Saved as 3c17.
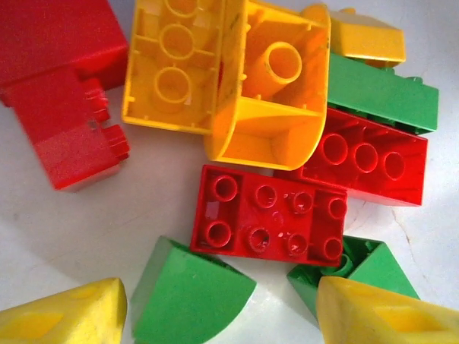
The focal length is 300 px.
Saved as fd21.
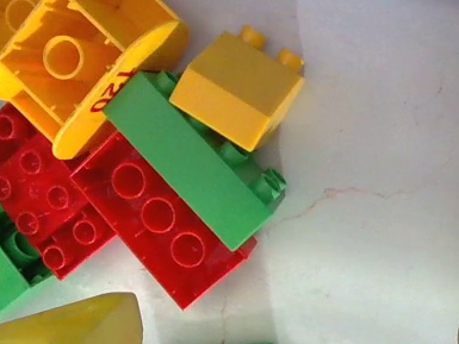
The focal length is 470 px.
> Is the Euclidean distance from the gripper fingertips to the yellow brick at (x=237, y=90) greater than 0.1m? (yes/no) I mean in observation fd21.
no
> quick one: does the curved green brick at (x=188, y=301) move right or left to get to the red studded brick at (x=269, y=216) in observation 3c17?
right
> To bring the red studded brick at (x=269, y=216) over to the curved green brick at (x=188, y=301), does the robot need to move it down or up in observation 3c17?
down
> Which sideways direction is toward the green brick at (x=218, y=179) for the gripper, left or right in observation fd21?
left
